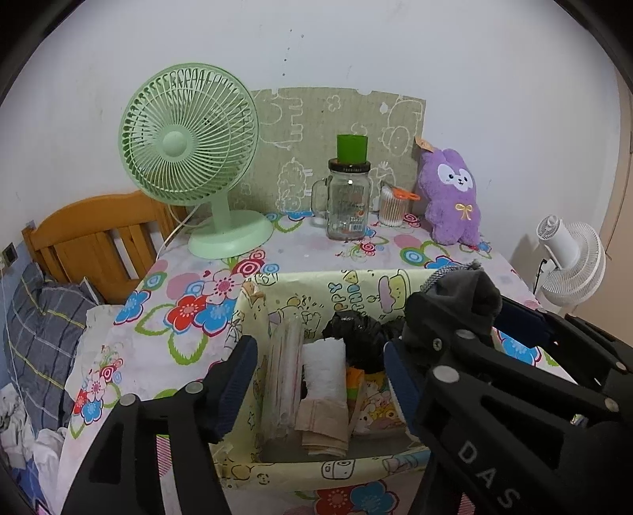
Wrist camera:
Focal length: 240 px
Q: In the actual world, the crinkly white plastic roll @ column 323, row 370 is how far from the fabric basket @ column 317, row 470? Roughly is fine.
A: about 9 cm
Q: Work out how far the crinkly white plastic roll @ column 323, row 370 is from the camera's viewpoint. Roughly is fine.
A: about 17 cm
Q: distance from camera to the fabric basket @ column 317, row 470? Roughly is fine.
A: about 9 cm
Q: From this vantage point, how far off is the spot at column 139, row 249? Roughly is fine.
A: about 55 cm
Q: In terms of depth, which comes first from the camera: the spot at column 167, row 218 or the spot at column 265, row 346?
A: the spot at column 265, row 346
